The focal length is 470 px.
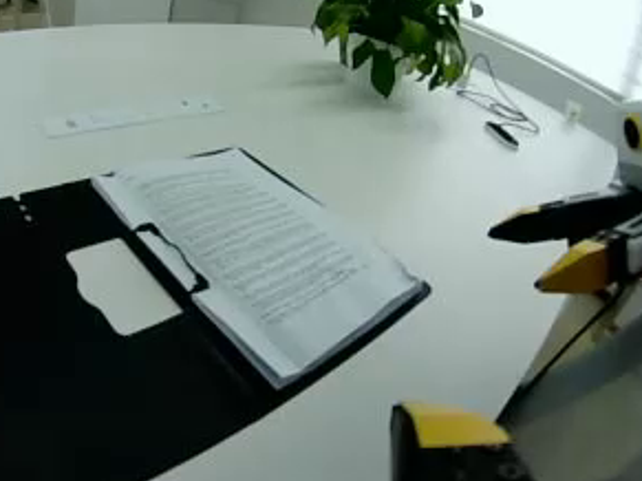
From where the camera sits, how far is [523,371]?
42.3 cm

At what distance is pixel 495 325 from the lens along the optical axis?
18.41 inches

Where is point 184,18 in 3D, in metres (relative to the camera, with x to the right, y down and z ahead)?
(-1.073, -1.870, 3.469)

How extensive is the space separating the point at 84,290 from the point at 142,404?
0.12 meters

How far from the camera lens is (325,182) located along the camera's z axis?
1.993 ft

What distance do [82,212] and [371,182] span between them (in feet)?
1.27

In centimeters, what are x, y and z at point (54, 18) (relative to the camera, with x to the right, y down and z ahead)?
(-172.0, -150.7, 248.2)

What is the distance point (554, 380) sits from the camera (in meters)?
0.39

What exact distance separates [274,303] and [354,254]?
120 mm

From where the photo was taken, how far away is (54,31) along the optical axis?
2.922 feet

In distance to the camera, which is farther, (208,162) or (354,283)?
(208,162)

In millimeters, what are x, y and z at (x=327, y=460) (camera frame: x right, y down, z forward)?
(13, 147, 292)

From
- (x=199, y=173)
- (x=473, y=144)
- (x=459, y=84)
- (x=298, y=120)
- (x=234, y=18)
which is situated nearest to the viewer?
(x=199, y=173)

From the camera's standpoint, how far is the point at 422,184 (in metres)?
0.70

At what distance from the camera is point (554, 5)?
6.686ft

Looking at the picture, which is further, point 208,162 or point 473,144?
point 473,144

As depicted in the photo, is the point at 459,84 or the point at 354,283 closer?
the point at 354,283

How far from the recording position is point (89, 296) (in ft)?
1.09

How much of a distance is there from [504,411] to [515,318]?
0.437 feet

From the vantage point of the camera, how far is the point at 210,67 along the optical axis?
2.951 ft

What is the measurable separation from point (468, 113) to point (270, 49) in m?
0.56

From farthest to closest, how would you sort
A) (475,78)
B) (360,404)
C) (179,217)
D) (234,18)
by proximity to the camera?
(234,18), (475,78), (179,217), (360,404)

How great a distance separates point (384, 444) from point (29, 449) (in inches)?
9.40
